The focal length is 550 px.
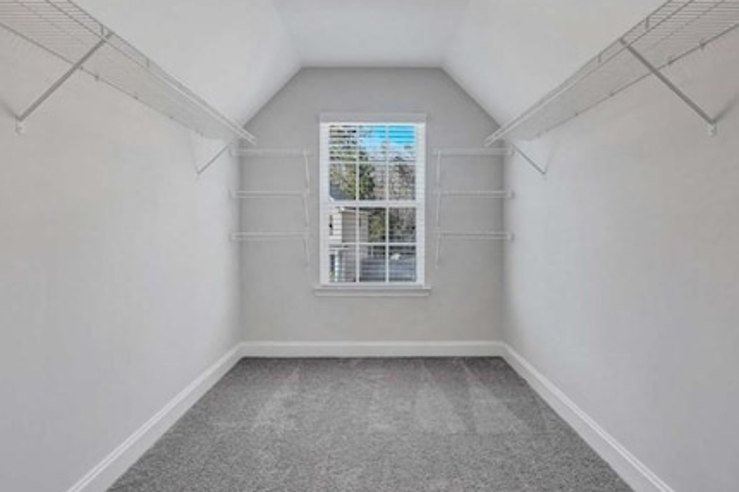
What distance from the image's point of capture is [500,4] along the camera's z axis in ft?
9.24

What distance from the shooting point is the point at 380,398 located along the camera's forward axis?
365cm

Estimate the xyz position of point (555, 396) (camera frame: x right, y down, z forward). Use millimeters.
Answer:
(1151, 926, 3367)

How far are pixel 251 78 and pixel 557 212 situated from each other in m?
2.24

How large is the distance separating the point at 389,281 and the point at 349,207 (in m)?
0.74

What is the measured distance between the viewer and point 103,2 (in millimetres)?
2052

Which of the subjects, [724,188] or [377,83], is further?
[377,83]

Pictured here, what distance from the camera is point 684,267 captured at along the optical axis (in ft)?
6.47

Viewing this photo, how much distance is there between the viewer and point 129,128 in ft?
8.71

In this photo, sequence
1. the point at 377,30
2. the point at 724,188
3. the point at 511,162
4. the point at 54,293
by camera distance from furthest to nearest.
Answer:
the point at 511,162
the point at 377,30
the point at 54,293
the point at 724,188

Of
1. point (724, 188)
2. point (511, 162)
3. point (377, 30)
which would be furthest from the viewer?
point (511, 162)

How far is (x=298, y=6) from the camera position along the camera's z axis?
324 cm

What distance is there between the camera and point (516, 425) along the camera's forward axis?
3.14 meters

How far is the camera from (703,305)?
73.3 inches

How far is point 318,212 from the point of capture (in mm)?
4743

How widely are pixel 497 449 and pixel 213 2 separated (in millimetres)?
2624

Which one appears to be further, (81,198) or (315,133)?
(315,133)

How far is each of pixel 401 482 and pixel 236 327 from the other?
250 centimetres

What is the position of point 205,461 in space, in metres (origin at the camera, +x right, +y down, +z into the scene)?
(-0.80, 1.05, 2.71)

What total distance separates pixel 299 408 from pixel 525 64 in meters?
2.48

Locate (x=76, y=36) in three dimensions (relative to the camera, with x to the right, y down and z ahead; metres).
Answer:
(-1.02, -0.73, 1.92)

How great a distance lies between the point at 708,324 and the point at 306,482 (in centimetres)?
176

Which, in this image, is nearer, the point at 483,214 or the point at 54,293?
the point at 54,293
